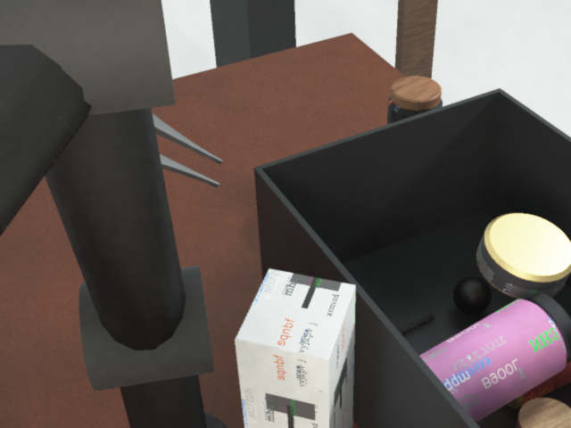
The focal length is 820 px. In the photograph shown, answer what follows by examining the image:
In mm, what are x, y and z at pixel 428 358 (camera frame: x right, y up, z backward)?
(120, -122, -691)

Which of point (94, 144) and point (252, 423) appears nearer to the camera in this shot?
point (94, 144)

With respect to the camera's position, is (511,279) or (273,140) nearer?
(511,279)

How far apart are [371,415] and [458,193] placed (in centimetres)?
33.7

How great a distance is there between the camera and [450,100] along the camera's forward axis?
2.490 m

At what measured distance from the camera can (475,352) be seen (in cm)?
68.3

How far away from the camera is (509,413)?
771mm

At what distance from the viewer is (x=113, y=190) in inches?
16.40

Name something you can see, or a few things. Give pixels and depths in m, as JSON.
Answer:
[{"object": "can", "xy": [525, 256], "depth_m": 0.744}, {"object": "jar", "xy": [503, 354], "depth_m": 0.681}]

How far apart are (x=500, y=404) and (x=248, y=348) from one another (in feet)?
0.776

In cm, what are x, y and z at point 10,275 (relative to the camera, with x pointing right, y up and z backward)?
(-31.9, -7.1, -95.1)

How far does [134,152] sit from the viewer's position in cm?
40.6

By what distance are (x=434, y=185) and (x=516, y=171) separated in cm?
9.2

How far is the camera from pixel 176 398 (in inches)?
24.51

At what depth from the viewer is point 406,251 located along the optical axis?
37.50 inches

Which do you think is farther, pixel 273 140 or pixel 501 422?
pixel 273 140

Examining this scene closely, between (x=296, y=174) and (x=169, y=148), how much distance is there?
1.176ft

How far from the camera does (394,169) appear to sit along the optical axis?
89.3 centimetres
